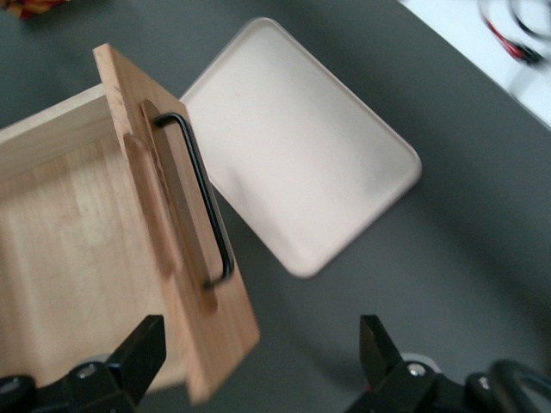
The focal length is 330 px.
Checking: how far is the point at (287,206) from my camera right now (centimeters)? Round it. Answer in a sentence.
The z-distance from the camera to the point at (287,206) is 55 cm.
What's the additional depth of the point at (205,72) compared with the point at (447,243) (centimeters)? Round it. Answer in a sentence.
How much farther the point at (205,72) is than the point at (447,243) from the camera: 9 cm.
Determine whether the point at (434,252) is positioned farther from the camera than the point at (38,253).
yep
Please determine how far apart the point at (38,253) and the point at (447,243) are. Measure in centimeters. Round it. Answer in a sentence.
The point at (447,243) lies at a distance from the point at (38,253) of about 55 cm.
Please tell me the depth of the point at (369,294) as seen from the camera. Measure in centimeters. Round it. Answer in a sentence.
The distance between the camera and the point at (369,294) comes out to 52 cm.
what depth is the point at (467,340) at
Measure in centimeters. Round it. Answer in a sentence.
From where the picture was taken, the point at (467,340) is about 49 cm away.
